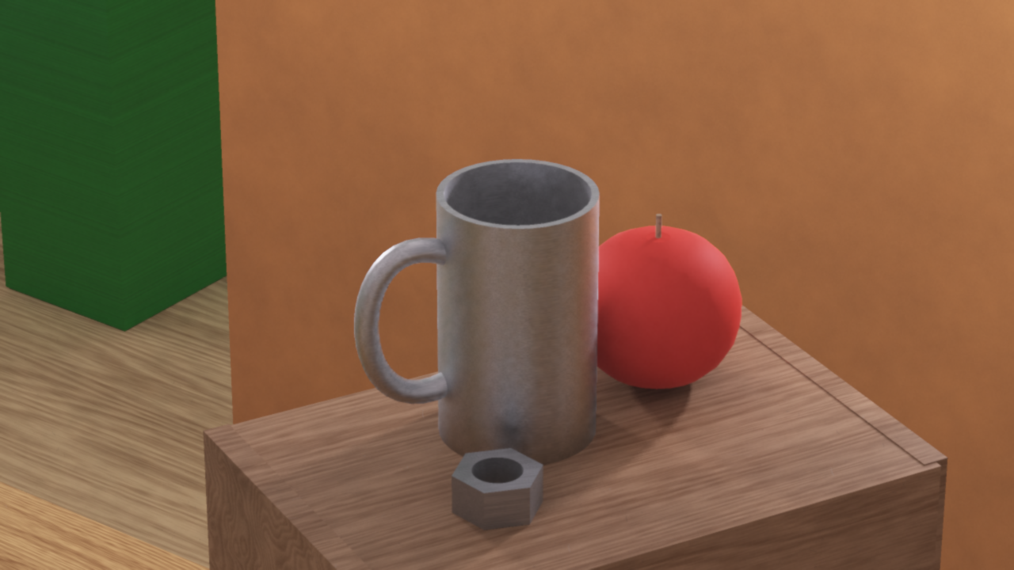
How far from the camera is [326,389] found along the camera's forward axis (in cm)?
243.1

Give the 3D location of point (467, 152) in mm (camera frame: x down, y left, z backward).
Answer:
(-90, 26, -2261)

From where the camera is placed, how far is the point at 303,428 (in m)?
1.382

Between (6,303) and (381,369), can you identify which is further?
(6,303)

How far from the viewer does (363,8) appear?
2.270 m

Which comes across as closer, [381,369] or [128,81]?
[381,369]

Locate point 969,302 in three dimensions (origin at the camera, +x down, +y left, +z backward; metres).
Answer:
(0.011, -0.283, -2.053)

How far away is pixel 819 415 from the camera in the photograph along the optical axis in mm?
1392

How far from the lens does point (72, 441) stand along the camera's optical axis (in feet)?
11.791

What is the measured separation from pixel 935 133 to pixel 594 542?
0.779 metres

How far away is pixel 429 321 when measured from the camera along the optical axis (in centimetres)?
234.2

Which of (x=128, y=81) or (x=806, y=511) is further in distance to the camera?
(x=128, y=81)

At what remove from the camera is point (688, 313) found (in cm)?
137.4

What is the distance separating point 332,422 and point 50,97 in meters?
2.413

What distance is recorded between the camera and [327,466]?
135.4 centimetres

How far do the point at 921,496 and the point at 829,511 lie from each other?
0.149 ft

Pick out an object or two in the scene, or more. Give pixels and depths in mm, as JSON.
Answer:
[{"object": "nut", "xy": [497, 488], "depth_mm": 1304}]

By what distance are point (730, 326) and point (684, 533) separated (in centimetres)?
11.7
